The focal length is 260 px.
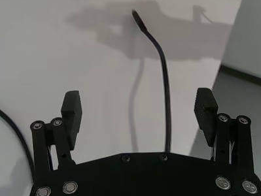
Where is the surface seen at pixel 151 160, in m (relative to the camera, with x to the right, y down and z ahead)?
(0.010, 0.029, 0.121)

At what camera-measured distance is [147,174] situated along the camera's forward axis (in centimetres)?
11.4

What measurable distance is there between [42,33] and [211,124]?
285 millimetres

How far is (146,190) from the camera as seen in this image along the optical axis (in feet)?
0.35

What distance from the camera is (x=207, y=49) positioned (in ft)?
1.23

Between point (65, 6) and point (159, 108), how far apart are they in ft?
0.76

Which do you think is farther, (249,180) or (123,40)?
(123,40)

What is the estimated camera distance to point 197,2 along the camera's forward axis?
440mm

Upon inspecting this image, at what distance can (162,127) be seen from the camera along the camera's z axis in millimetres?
295

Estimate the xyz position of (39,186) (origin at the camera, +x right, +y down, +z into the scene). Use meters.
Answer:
(-0.038, 0.037, 0.110)

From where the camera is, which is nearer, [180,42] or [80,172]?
[80,172]

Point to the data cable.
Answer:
[165,75]

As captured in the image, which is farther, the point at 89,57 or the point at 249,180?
the point at 89,57

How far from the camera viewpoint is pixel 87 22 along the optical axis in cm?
38.6

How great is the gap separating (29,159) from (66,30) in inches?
7.75

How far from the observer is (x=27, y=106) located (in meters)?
0.28

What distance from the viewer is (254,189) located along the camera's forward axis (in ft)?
0.35

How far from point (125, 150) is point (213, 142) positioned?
0.13m
